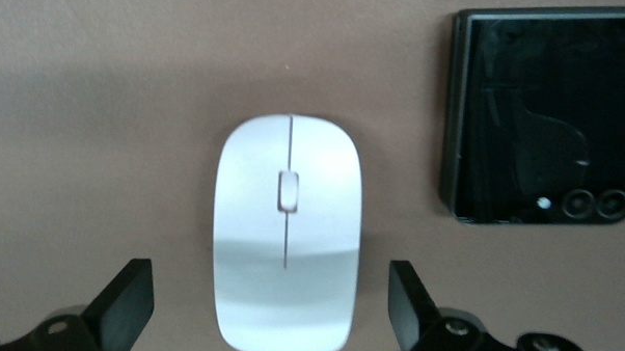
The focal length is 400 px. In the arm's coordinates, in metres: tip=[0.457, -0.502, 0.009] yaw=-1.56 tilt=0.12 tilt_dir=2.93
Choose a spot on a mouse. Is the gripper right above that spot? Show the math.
Mouse: pixel (288, 235)
Spot straight below the gripper: (270, 283)
Offset right in the picture ≈ 0.008 m
Offset up in the picture ≈ 0.027 m
Picture right, in the arm's axes = (cos(yaw), sin(yaw)) = (cos(-1.56), sin(-1.56)) = (0.011, -1.000)
Picture up, in the arm's axes = (-sin(yaw), cos(yaw)) = (1.000, 0.011)
Move = offset right * picture right + offset up * picture up = 0.008 * (0.011, -1.000) + 0.027 * (1.000, 0.011) = (0.027, -0.008) m
New position = tip + move = (0.457, -0.502) + (0.027, -0.008) = (0.484, -0.510) m
Distance to move = sqrt(0.027^2 + (-0.008)^2) = 0.028 m
Lined up (within 0.02 m)? 0.028 >= 0.02, so no
